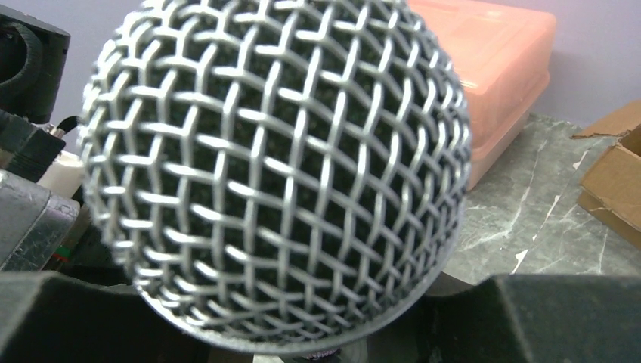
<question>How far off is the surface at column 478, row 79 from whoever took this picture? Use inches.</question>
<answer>It's about 15.4 inches away.</answer>
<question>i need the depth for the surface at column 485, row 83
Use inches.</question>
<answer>I'd estimate 15.4 inches.</answer>
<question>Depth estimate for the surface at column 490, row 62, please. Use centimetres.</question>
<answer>Roughly 40.1 centimetres from the viewpoint.</answer>
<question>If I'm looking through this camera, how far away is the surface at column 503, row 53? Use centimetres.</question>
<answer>The surface at column 503, row 53 sits about 40.7 centimetres away.</answer>
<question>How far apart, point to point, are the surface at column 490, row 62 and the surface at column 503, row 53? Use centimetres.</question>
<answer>About 2.4 centimetres, straight-line.</answer>
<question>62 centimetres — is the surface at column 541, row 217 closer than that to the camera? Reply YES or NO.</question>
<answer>YES</answer>
